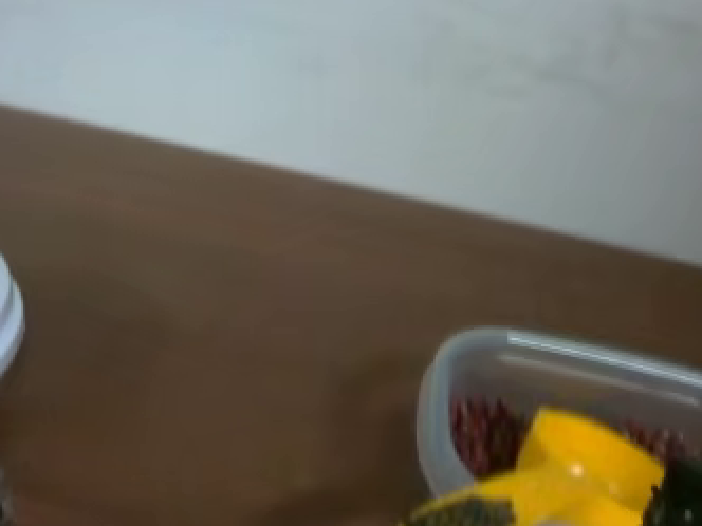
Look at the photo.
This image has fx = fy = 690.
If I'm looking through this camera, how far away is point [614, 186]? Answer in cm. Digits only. 58.9
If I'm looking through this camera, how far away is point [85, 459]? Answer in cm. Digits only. 30.9
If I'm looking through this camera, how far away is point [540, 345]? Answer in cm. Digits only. 32.3
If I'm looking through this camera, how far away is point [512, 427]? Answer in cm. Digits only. 31.1
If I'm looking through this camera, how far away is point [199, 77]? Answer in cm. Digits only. 58.7
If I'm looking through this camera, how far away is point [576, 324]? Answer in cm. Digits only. 48.4
